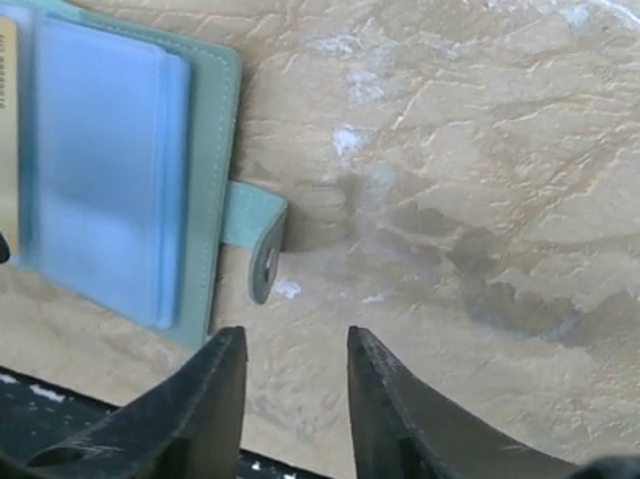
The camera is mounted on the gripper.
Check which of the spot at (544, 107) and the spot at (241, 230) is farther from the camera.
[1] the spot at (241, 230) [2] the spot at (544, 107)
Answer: 1
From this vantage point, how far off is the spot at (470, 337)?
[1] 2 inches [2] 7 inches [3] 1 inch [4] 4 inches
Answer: 2
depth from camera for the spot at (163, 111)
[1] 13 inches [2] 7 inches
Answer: 2
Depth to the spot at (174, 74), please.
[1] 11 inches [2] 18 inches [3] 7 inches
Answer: 3
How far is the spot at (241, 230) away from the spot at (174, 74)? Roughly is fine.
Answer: 2 inches.
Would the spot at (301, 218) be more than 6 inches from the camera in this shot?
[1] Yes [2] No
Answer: 1
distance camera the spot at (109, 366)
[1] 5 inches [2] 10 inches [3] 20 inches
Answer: 2
